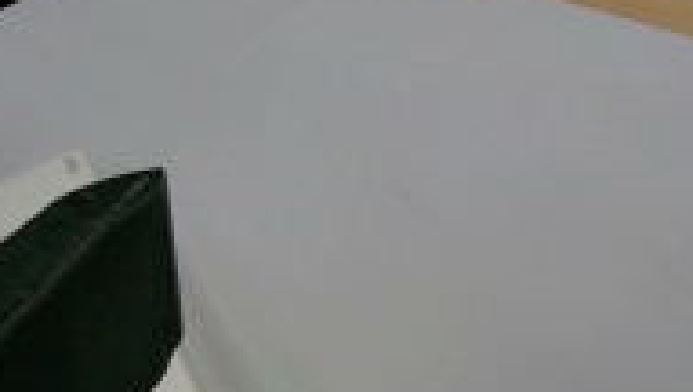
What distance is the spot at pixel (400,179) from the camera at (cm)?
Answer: Roughly 35.3cm.
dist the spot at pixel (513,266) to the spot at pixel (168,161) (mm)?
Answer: That's roughly 185mm.
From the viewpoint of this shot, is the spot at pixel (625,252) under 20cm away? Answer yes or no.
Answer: No.
